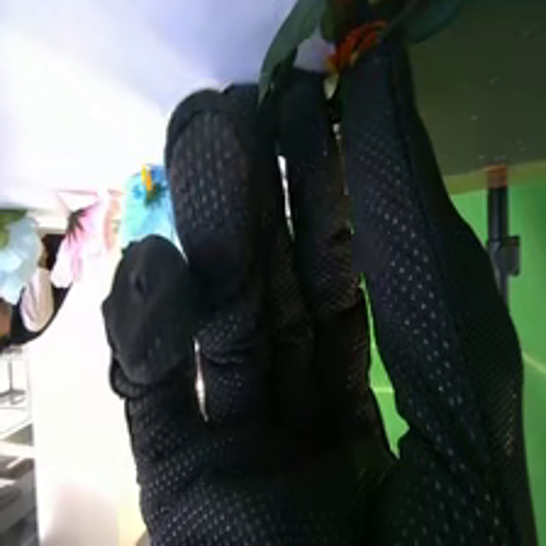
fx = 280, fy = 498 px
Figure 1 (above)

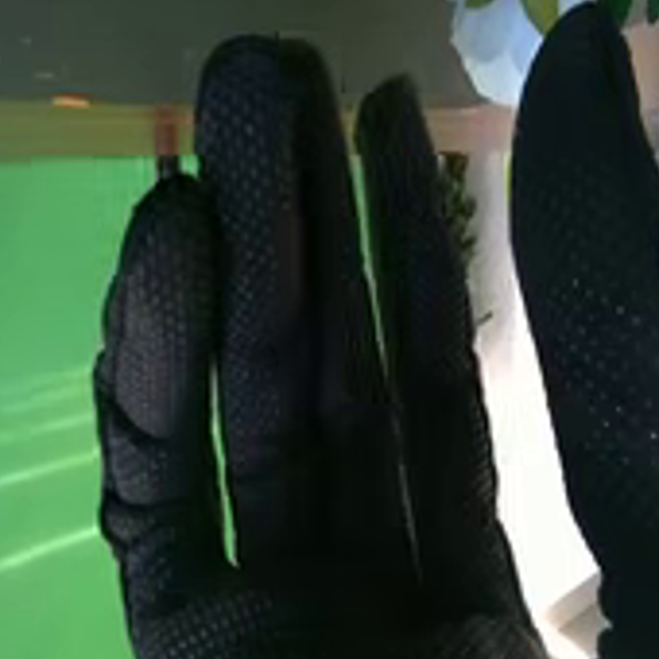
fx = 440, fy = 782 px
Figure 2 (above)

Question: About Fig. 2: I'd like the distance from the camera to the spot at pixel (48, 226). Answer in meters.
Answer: About 1.1 metres

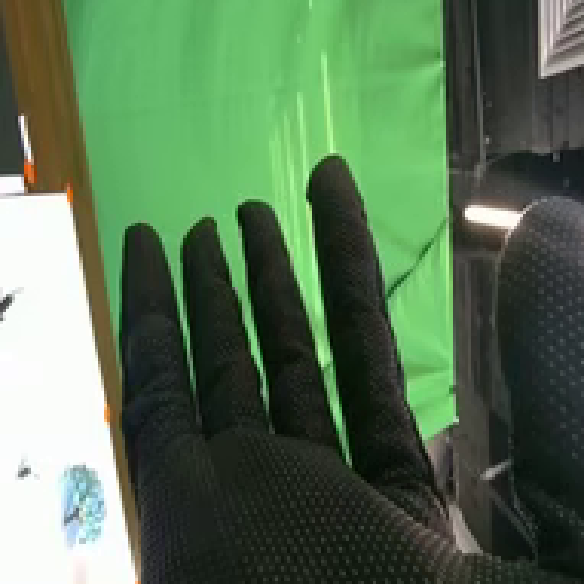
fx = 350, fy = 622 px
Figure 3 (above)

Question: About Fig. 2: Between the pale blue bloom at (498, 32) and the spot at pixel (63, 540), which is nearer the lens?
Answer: The pale blue bloom at (498, 32)

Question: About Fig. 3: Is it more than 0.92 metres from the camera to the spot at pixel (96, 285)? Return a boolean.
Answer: False

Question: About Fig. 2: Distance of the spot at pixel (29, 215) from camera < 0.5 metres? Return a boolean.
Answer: False

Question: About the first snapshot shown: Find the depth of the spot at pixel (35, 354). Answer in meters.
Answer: About 2.7 metres

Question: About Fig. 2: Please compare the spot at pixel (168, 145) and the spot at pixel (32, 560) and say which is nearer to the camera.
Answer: The spot at pixel (168, 145)

